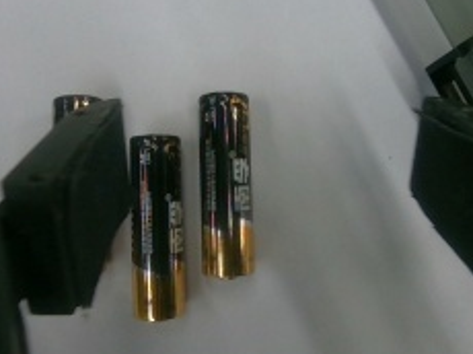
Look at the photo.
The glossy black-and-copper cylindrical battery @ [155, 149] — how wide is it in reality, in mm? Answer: ~13 mm
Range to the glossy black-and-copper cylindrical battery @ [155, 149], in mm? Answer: ~118 mm
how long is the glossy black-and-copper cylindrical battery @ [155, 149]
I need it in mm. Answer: ~48 mm
